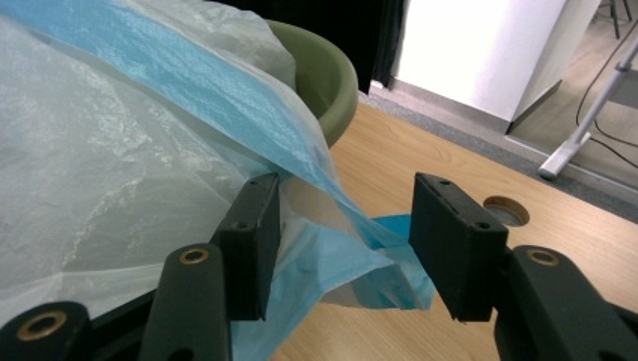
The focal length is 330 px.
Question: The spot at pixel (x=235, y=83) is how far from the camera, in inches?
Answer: Maybe 4.6 inches.

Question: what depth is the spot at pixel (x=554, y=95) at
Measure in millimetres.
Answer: The spot at pixel (x=554, y=95) sits about 1978 millimetres away.

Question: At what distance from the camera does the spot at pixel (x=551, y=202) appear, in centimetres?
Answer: Somewhere near 38.7 centimetres.

